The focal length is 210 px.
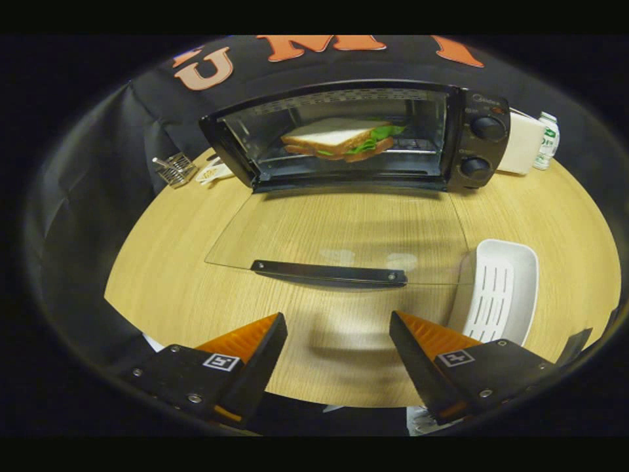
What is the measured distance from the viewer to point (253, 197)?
36.5 cm

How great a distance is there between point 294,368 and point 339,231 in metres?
0.187

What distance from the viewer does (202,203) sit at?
1.412 feet

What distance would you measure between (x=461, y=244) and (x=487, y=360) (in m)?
0.175

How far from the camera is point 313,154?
0.279 m

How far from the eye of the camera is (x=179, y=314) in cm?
25.7

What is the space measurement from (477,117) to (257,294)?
0.326m

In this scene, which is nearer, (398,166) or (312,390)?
(312,390)

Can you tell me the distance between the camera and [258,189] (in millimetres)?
316

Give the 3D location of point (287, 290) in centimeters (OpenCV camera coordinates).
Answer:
(-3.1, 7.0, 23.7)

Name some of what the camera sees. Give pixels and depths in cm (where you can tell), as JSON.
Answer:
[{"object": "dark handle", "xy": [328, 271]}, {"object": "round wooden table", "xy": [173, 262], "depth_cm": 33.6}, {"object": "small carton", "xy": [546, 141]}, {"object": "white slotted tray", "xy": [500, 292]}, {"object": "sandwich", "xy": [343, 139]}, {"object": "white box", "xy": [521, 145]}]

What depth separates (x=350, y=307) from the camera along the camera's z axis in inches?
7.96

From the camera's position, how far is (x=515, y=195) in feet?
0.661

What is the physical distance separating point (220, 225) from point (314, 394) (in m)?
0.324

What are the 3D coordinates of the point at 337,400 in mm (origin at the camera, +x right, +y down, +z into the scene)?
(16, 177, 143)

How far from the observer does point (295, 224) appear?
29.2 centimetres

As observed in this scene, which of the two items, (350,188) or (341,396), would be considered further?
(350,188)
